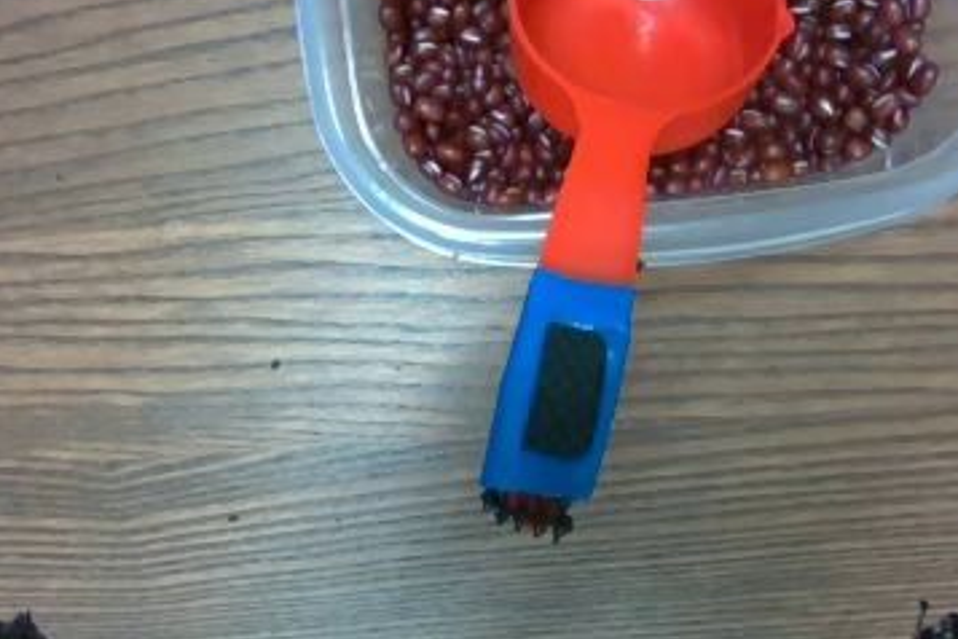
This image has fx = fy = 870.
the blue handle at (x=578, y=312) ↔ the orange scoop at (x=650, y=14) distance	9.6 centimeters
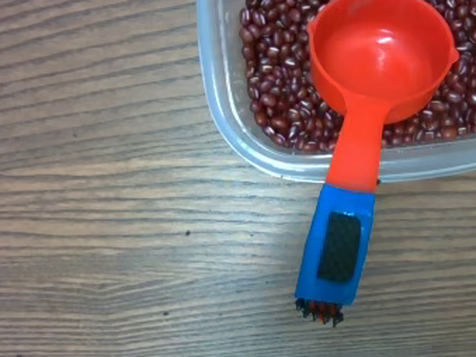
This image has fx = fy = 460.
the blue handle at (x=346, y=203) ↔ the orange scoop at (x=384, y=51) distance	9.5 centimeters
